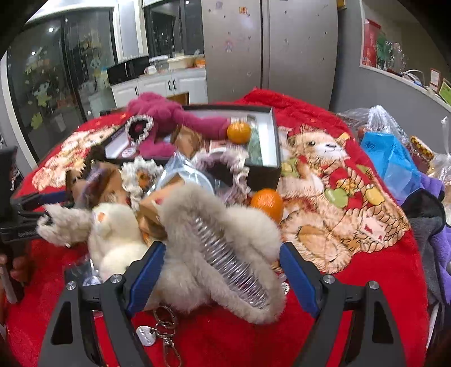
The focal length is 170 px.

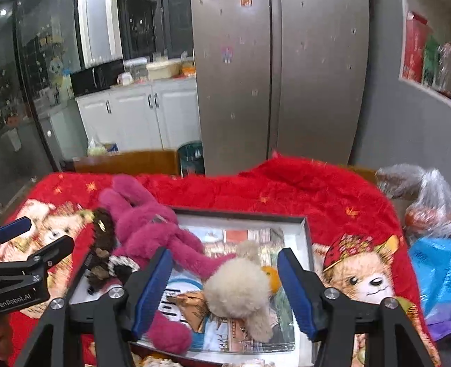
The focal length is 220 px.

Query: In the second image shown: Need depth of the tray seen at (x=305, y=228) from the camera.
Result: It's roughly 296 millimeters from the lens.
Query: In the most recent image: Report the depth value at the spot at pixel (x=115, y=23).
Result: 1480 millimeters from the camera.
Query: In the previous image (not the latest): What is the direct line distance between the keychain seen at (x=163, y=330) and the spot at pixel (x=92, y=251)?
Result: They're about 96 millimeters apart.
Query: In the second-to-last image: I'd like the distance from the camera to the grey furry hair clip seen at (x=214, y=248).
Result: That's 103 millimeters.
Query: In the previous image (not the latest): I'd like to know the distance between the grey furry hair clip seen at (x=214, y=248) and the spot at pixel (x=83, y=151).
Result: About 439 millimeters apart.
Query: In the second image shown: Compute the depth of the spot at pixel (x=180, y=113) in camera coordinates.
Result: The depth is 1592 millimeters.
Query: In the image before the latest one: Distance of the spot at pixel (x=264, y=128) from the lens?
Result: 306 millimeters from the camera.
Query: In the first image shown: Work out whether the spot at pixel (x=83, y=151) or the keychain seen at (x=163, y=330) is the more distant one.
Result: The spot at pixel (x=83, y=151) sits farther back.
